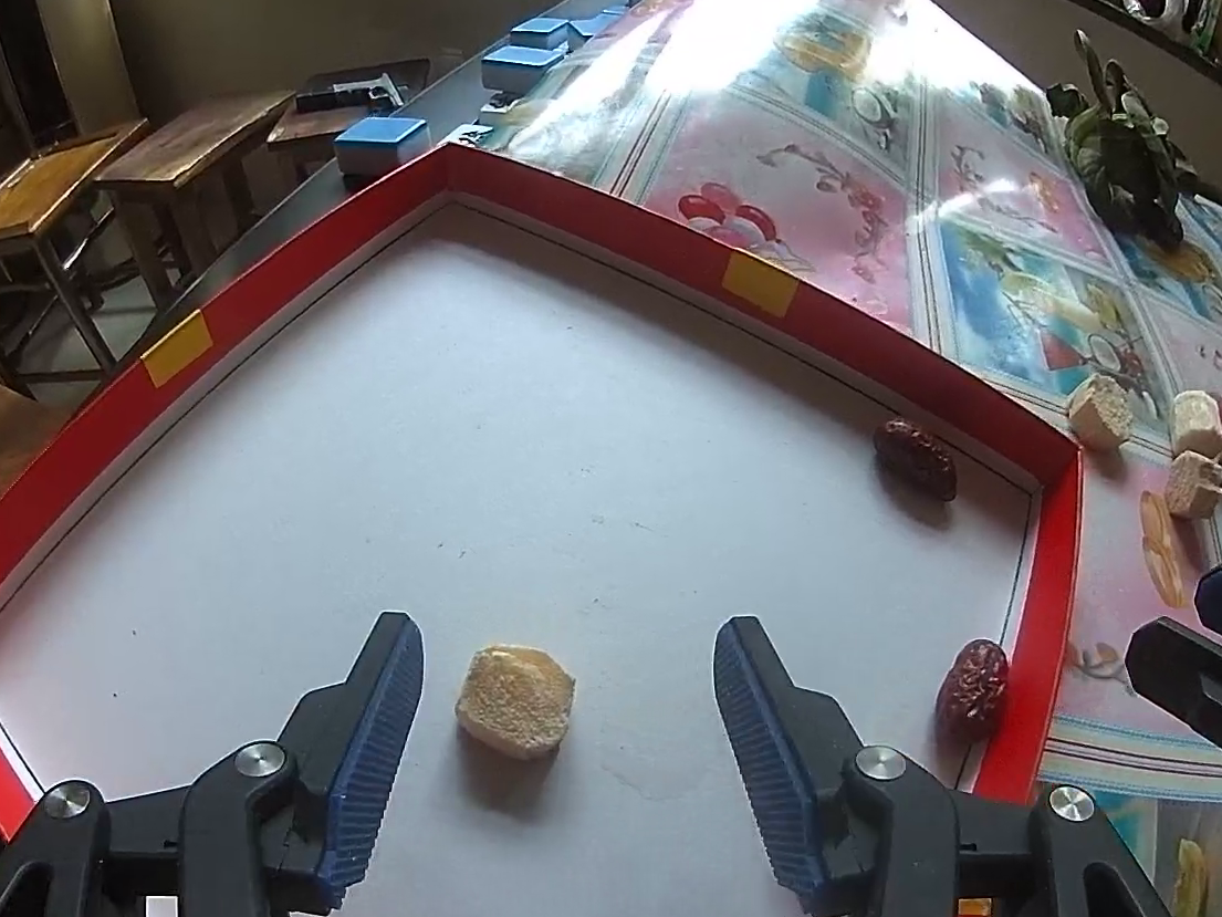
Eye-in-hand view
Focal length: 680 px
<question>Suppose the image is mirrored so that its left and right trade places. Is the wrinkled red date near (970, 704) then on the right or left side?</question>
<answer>Left.</answer>
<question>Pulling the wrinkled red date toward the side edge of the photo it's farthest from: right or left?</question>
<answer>Left.</answer>
